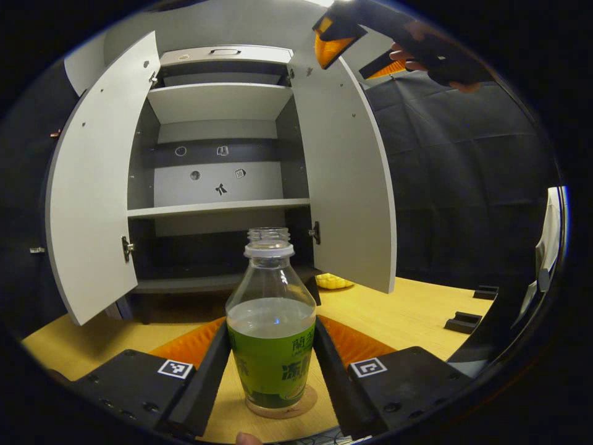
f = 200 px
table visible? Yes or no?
Yes.
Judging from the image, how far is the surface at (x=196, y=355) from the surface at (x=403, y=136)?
1501 millimeters.
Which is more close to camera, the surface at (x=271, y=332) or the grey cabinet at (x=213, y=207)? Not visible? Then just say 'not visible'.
The surface at (x=271, y=332).
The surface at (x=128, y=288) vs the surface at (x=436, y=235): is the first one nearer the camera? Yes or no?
Yes.
